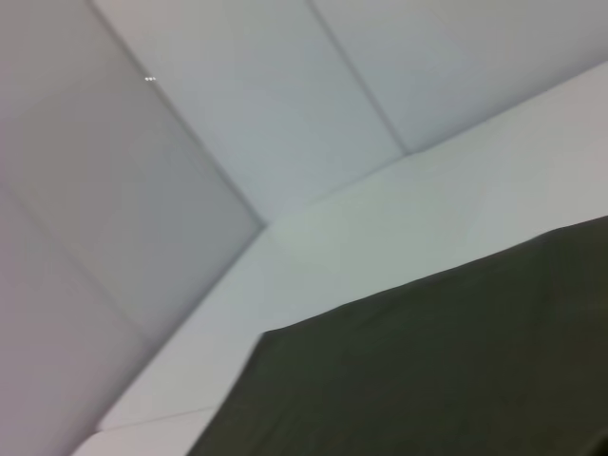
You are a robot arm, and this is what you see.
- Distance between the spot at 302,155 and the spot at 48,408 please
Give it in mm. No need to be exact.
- 633 mm
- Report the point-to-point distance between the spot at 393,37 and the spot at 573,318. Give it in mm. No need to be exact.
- 646 mm
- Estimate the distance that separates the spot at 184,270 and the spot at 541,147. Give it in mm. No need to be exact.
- 699 mm
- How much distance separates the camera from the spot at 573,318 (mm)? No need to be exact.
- 407 mm
